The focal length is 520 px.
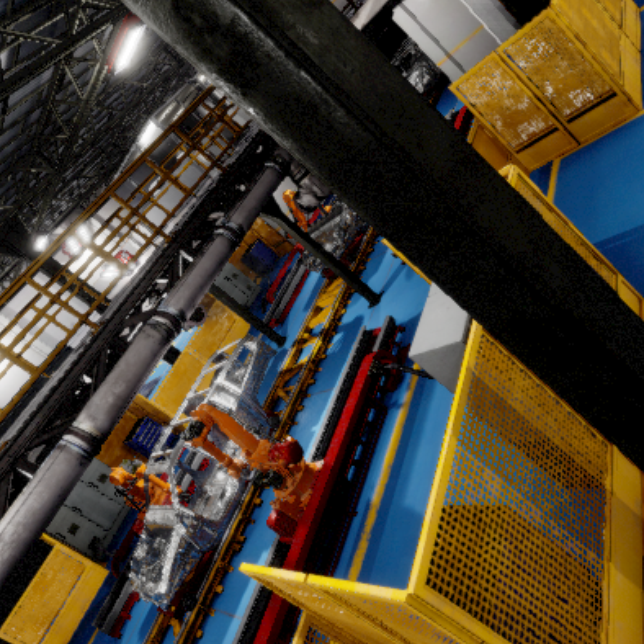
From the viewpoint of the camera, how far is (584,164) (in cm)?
839

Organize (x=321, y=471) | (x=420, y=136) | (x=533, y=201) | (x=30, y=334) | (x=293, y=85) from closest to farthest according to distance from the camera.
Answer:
1. (x=293, y=85)
2. (x=420, y=136)
3. (x=533, y=201)
4. (x=321, y=471)
5. (x=30, y=334)

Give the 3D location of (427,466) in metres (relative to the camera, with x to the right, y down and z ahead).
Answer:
(1.34, 1.81, 7.08)

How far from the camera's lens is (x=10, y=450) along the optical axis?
6.80 m

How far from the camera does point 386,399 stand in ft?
28.7

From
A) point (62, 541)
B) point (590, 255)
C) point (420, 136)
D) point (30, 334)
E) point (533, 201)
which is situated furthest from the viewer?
point (30, 334)

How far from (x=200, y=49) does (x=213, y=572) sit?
9.06 metres

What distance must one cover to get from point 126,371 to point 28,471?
1656 mm

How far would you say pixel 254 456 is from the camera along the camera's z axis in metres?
8.09

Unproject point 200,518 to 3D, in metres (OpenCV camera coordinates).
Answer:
(-2.04, 3.19, 9.10)

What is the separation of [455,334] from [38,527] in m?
5.36

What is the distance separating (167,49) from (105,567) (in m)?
18.7

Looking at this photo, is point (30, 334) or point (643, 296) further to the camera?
point (30, 334)

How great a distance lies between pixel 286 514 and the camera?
7848 millimetres

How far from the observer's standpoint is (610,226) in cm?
705

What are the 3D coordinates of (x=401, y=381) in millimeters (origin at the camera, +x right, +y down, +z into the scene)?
(1271, 913, 8746)

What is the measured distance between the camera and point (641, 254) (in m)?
6.35

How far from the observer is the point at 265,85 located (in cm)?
197

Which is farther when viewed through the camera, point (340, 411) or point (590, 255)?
point (340, 411)

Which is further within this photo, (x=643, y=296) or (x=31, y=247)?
(x=31, y=247)

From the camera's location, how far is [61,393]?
7.29 m

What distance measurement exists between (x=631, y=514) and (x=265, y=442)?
4951 mm

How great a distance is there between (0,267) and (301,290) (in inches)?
673
